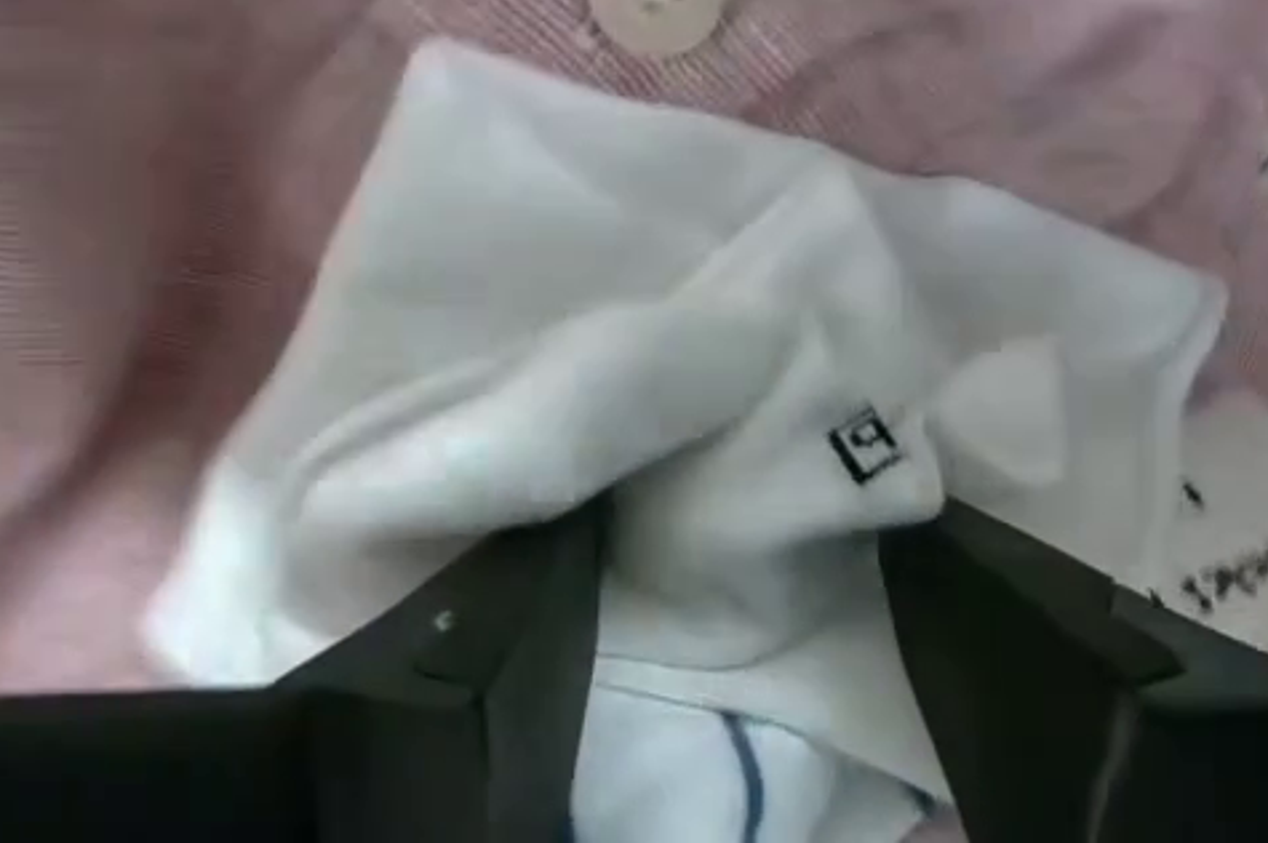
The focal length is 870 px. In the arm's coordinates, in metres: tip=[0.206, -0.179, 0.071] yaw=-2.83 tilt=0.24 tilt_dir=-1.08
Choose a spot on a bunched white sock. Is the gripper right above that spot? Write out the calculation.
Bunched white sock: at (714, 390)
Going straight down, the gripper lands at: (761, 511)
Error right in the image ≈ -0.006 m
Error up in the image ≈ 0.018 m
Image right, in the arm's axes = (cos(yaw), sin(yaw)) = (cos(-2.83), sin(-2.83)) = (-0.952, -0.307)
Image up, in the arm's axes = (-sin(yaw), cos(yaw)) = (0.307, -0.952)
Move = error right * image right + error up * image up = -0.006 * (-0.952, -0.307) + 0.018 * (0.307, -0.952) = (0.011, -0.015) m
Target = tip + move = (0.206, -0.179) + (0.011, -0.015) = (0.217, -0.194) m
Length of the move = sqrt(0.011^2 + (-0.015)^2) = 0.019 m
Lined up (within 0.02 m)? 0.019 < 0.02, so yes
